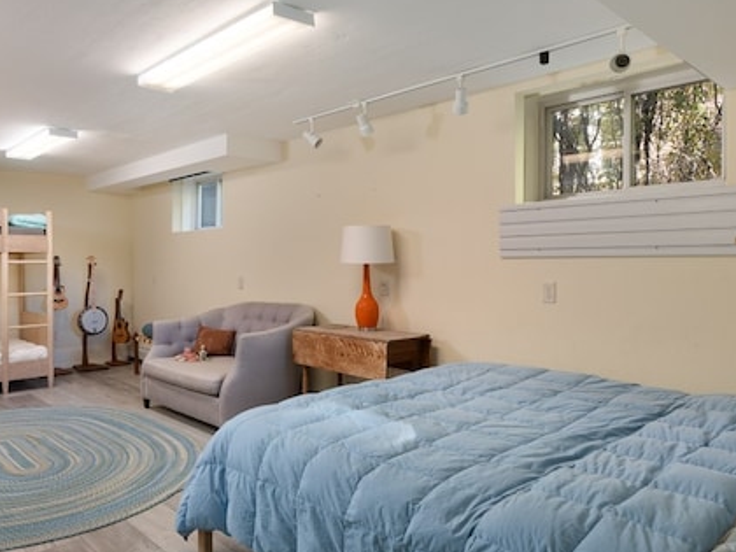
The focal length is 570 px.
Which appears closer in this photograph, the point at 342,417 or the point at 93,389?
the point at 342,417

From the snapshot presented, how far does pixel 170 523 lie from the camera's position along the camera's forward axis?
2.71 meters

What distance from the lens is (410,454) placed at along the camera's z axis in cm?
181

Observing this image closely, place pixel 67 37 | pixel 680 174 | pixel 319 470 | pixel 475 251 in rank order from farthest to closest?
pixel 475 251 > pixel 680 174 > pixel 67 37 > pixel 319 470

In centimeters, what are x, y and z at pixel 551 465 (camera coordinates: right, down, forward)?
(54, 56, 175)

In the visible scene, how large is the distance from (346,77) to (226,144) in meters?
1.68

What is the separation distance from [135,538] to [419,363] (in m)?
2.02

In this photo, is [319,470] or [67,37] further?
[67,37]

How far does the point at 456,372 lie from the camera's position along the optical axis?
305 cm

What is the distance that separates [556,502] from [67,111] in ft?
12.7

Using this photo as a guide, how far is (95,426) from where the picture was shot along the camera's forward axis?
411 centimetres

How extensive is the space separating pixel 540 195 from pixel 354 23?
5.45 feet

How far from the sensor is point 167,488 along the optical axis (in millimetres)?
3102

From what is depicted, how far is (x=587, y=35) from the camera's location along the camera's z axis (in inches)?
107

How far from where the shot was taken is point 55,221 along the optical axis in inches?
251

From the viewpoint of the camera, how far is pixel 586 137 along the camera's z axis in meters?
3.45

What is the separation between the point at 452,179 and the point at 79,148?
349 centimetres

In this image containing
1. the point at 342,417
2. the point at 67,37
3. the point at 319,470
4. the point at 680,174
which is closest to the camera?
the point at 319,470

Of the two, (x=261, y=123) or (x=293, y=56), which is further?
(x=261, y=123)

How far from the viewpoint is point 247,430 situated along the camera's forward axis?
2.15 metres

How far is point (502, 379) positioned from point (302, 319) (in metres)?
1.96

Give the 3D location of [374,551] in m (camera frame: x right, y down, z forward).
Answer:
(0.01, 0.76, 1.60)

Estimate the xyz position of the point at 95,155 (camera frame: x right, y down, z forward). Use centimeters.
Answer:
(-269, -119, 535)
